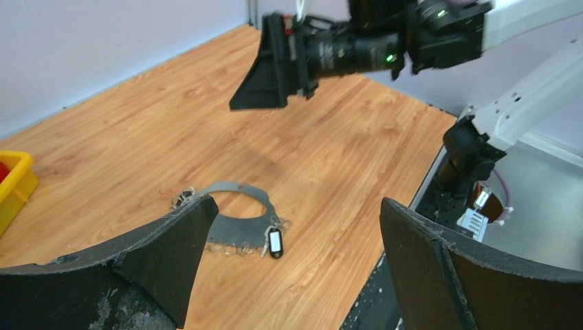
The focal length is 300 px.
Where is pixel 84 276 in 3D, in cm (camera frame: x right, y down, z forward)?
(-4.3, 2.2, 6.0)

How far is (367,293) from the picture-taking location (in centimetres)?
44.0

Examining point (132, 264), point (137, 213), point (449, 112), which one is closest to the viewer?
point (132, 264)

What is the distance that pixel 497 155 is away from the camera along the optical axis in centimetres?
46.4

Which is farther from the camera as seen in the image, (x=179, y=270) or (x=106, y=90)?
(x=106, y=90)

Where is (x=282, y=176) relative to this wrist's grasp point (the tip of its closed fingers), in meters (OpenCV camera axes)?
(-0.027, -0.001, 0.423)

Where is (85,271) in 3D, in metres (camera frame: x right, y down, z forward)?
(-0.044, 0.022, 0.061)

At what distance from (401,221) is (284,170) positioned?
18.38 inches

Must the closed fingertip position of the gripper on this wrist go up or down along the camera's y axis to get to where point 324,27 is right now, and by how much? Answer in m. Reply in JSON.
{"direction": "up", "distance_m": 0.191}

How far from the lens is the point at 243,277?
0.442 meters

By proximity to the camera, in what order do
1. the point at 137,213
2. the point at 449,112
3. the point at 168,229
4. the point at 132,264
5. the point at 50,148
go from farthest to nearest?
the point at 449,112
the point at 50,148
the point at 137,213
the point at 168,229
the point at 132,264

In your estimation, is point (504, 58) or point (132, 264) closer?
point (132, 264)

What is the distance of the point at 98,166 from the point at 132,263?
57.7 cm

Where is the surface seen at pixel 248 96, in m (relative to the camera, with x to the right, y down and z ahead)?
(-0.061, -0.089, 0.372)

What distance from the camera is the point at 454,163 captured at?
1.638 feet

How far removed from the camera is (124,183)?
0.531 meters

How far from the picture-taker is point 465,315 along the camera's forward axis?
75 millimetres

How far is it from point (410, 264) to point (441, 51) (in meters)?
0.275

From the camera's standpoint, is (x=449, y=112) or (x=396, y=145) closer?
(x=396, y=145)

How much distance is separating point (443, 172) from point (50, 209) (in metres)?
0.689

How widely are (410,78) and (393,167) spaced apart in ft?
1.119

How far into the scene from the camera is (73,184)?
0.522 m

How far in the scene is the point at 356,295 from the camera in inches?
17.23

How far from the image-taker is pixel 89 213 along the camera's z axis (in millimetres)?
489

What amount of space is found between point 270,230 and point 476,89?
0.625m

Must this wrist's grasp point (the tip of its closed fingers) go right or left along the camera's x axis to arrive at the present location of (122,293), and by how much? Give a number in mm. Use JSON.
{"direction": "left", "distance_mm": 42}

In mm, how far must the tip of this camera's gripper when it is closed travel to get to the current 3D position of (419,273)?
67
